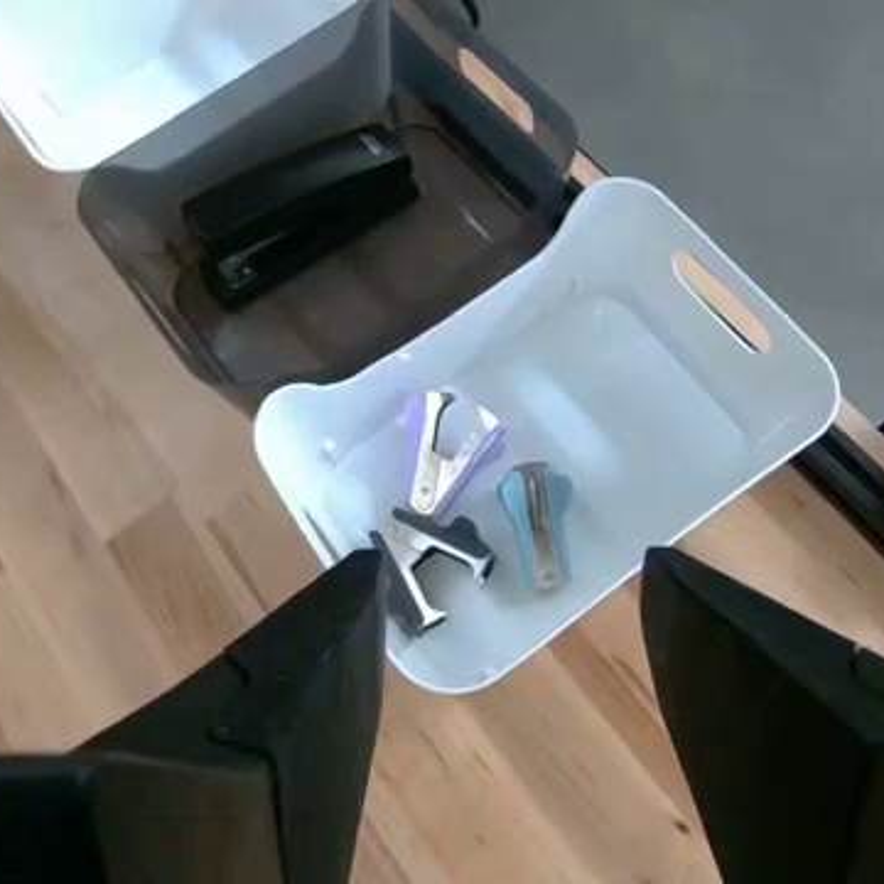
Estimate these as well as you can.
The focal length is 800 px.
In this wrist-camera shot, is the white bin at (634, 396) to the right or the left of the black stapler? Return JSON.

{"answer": "right"}

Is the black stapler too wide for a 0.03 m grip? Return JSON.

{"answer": true}

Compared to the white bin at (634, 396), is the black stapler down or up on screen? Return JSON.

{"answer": "up"}

